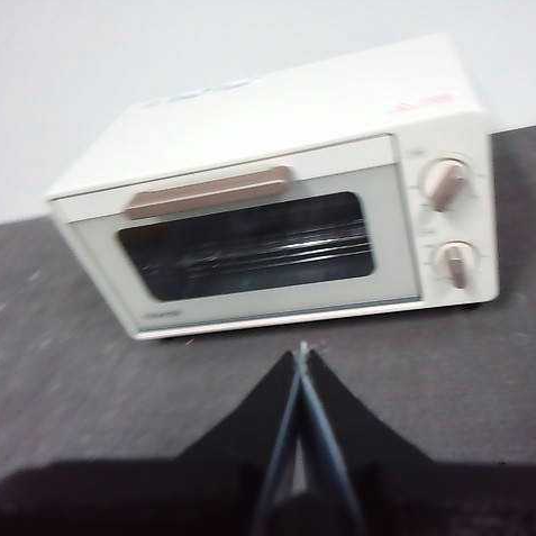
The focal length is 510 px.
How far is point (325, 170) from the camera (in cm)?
38.7
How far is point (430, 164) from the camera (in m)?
0.372
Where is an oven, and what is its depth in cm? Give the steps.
Location: (270, 199)
Edge pixels: (52, 215), (491, 166)
Size in the image = √((491 − 52)² + (215 − 166)²) = 442 px
Physical size ≈ 36.1 cm
Depth = focal length × physical size / size in the image = 510 × 36.1 / 442 = 41.7 cm
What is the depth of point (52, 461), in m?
0.461
